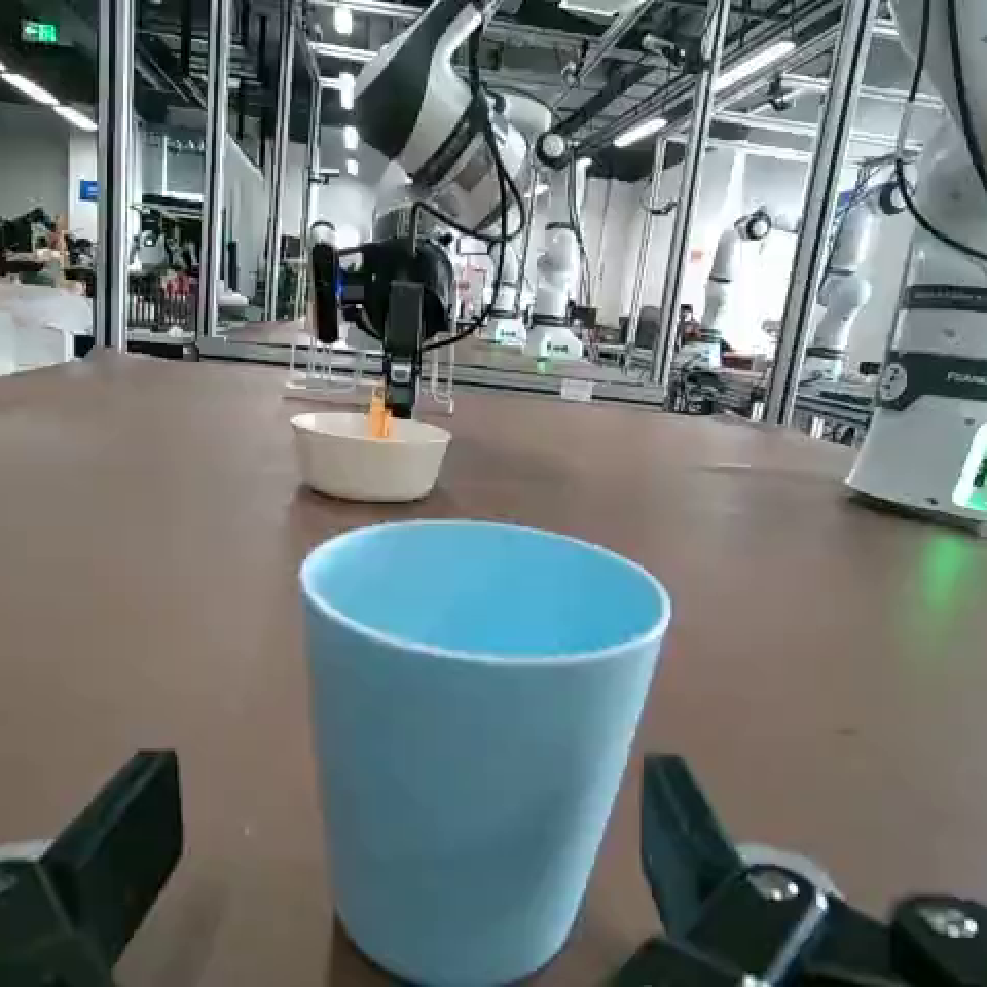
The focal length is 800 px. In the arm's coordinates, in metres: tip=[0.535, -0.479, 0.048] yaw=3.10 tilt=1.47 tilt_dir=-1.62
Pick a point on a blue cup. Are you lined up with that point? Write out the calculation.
Blue cup: at (457, 807)
Where the gripper would land if lowered vertically: (407, 849)
Error right in the image ≈ 0.008 m
Error up in the image ≈ -0.008 m (as if seen from straight overhead; perspective puts the point's pixel above the landing spot)
Image right, in the arm's axes = (cos(yaw), sin(yaw)) = (cos(3.10), sin(3.10)) = (-0.999, 0.042)
Image up, in the arm's axes = (-sin(yaw), cos(yaw)) = (-0.042, -0.999)
Move = error right · image right + error up · image up = 0.008 · (-0.999, 0.042) + (-0.008) · (-0.042, -0.999) = (-0.008, 0.008) m
Goal = tip + move = (0.535, -0.479) + (-0.008, 0.008) = (0.527, -0.471) m
Length of the move = √((-0.008)² + 0.008²) = 0.011 m
Lined up (within 0.02 m)? 0.011 < 0.02, so yes
